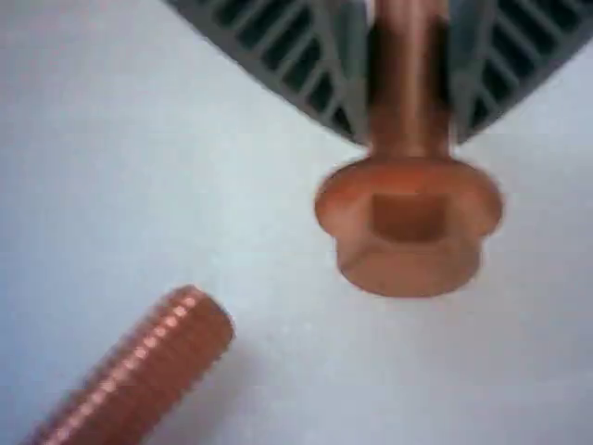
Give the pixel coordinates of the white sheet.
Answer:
(140,140)

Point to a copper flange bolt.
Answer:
(408, 226)

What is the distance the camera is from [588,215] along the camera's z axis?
135 mm

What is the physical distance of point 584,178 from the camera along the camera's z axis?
0.417ft
